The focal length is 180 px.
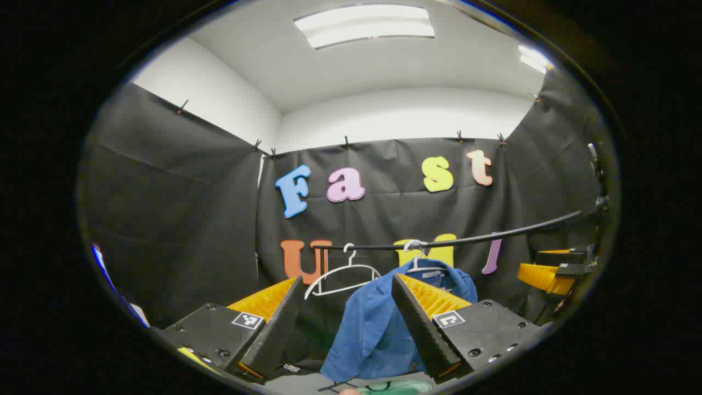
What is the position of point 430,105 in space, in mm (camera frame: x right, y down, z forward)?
(907, -1229, 1562)

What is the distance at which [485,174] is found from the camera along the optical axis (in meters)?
0.782

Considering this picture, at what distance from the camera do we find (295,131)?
7.323 ft

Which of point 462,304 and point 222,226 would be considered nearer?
point 462,304

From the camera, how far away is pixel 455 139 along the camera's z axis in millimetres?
925

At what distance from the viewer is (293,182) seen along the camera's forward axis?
1.056 metres

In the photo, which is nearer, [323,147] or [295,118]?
[323,147]

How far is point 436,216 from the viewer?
819mm

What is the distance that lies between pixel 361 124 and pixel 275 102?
159.4 cm

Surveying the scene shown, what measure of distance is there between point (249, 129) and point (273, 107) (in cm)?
78.2

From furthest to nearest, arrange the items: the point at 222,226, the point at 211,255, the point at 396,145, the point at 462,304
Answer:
the point at 396,145, the point at 222,226, the point at 211,255, the point at 462,304

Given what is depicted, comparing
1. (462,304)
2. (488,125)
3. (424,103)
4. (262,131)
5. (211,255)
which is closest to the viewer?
(462,304)

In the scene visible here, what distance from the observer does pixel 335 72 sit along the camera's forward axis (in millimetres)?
1679

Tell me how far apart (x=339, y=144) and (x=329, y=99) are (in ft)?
5.689

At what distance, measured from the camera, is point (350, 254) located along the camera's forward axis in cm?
83.4

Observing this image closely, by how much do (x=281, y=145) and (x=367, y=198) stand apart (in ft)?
6.258

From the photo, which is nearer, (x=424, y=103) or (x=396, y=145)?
(x=396, y=145)

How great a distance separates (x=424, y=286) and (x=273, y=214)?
1.030 metres

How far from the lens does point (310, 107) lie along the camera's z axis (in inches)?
92.01

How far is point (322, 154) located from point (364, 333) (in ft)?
3.600

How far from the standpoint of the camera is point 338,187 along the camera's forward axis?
98.5cm

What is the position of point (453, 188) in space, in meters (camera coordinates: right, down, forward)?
(0.564, -0.077, 0.847)

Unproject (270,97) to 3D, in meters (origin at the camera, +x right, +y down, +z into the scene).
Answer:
(-1.257, -1.834, 2.087)
